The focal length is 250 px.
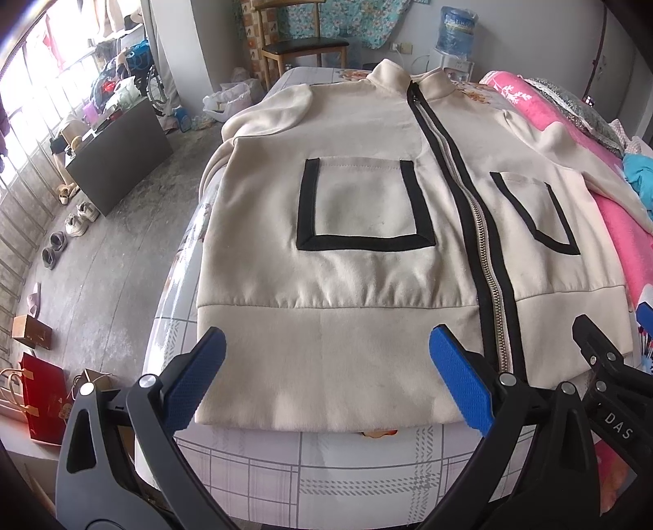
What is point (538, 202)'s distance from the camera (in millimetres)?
228

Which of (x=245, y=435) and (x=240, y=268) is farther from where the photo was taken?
(x=240, y=268)

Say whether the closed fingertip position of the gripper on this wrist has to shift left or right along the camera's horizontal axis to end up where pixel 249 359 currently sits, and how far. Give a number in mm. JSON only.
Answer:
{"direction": "left", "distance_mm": 55}

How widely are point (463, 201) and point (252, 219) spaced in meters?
0.211

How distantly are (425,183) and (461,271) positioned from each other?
0.112 metres

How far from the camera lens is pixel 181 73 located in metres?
1.067

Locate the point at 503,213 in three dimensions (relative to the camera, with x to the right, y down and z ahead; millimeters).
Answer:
(189, -49, 218)

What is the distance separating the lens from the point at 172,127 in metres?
1.287

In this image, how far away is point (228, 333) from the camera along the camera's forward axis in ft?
0.547

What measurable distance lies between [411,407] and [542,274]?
0.168m

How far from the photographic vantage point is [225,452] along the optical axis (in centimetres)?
13.0

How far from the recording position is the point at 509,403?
0.167ft

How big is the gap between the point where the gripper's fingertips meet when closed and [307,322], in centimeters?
4.9

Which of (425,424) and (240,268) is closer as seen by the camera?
(425,424)

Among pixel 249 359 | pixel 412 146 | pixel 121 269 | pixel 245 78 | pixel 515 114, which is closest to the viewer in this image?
pixel 249 359

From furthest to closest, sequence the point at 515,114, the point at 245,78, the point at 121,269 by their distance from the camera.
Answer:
the point at 245,78 > the point at 121,269 > the point at 515,114

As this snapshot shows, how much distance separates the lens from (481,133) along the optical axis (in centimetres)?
32.5

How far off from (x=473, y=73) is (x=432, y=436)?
2237 millimetres

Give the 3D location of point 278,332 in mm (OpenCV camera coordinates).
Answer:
(-35, 53, 172)

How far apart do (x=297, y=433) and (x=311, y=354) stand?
0.199 feet

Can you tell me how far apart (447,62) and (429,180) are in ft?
5.636

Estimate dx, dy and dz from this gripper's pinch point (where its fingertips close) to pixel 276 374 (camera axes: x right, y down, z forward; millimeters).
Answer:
(-35, 46, 31)

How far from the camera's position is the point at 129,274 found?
0.773 metres

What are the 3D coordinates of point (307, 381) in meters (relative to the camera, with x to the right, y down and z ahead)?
(-0.014, 0.086, 0.160)

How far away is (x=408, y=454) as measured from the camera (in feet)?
0.418

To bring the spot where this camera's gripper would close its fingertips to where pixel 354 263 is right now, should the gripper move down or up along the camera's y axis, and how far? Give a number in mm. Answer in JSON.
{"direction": "up", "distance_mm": 31}

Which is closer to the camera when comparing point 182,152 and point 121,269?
point 121,269
